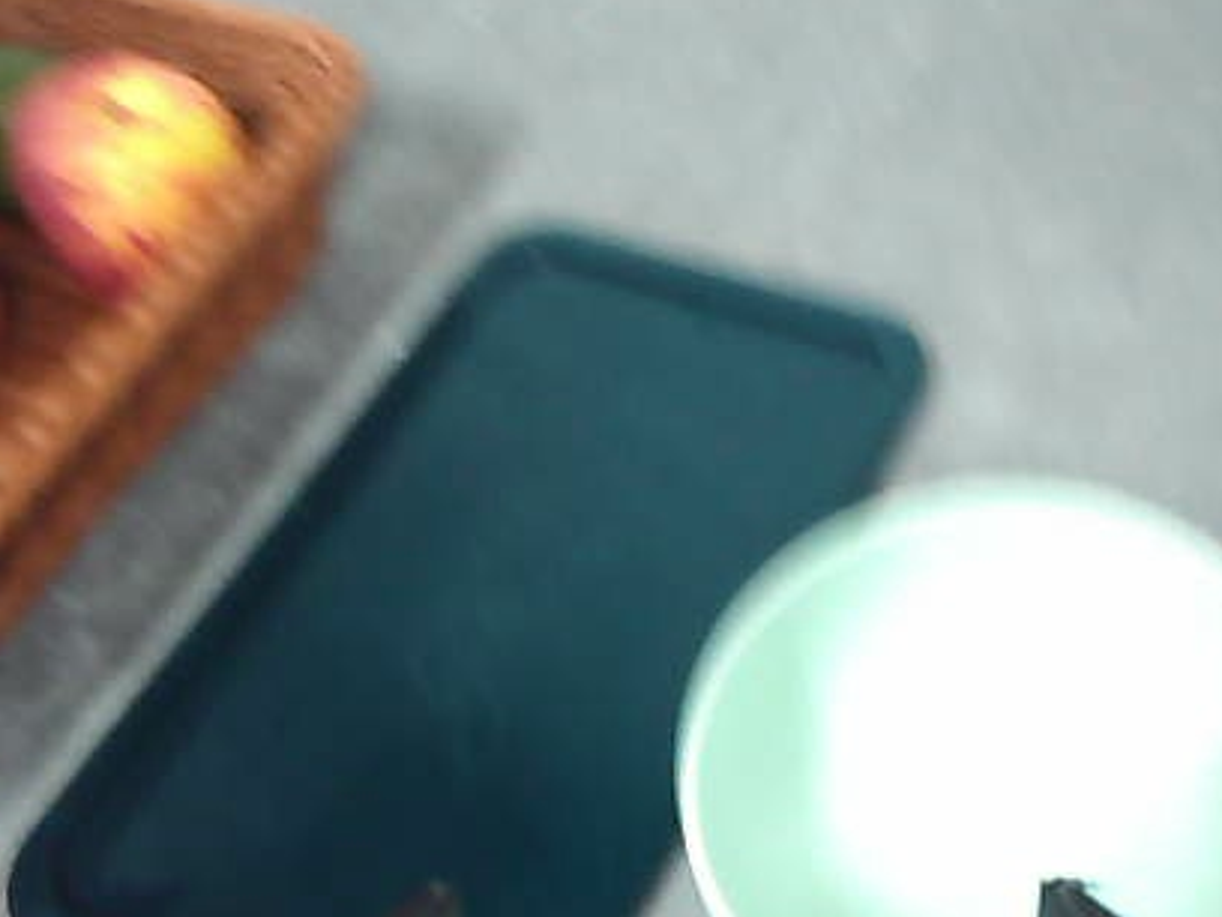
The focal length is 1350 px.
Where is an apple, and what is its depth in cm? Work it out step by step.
Position in the image: (127, 142)
Edges: (39, 228), (189, 78)
Span in pixels = sqrt((189 - 39)^2 + (228 - 78)^2) = 212 px
True span: about 6.4 cm
Distance = focal length * true span / span in pixels = 1350 * 6.4 / 212 = 40.8 cm
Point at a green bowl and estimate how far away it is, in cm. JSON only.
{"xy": [992, 684], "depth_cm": 35.1}
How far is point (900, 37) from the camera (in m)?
0.48
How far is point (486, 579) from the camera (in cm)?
38.8
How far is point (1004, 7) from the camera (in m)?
0.48
